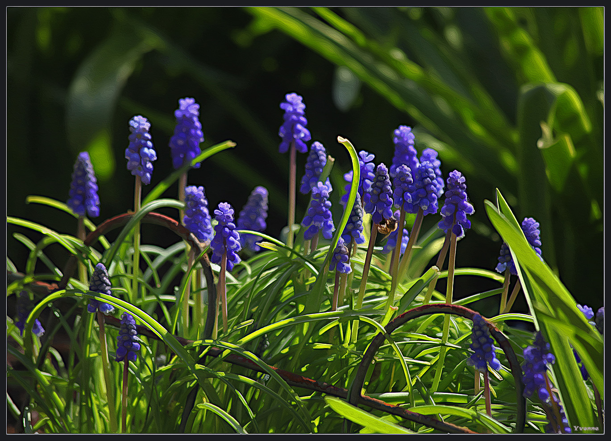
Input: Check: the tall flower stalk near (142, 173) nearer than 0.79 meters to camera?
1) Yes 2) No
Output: 1
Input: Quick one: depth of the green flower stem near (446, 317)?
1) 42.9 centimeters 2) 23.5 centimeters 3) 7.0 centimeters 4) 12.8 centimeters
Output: 1
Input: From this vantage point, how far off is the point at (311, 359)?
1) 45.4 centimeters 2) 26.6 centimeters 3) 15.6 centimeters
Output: 1
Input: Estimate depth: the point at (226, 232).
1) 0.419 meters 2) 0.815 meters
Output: 1
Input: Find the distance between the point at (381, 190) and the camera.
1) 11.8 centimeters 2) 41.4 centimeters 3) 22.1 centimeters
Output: 2
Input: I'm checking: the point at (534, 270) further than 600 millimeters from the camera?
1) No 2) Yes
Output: 1
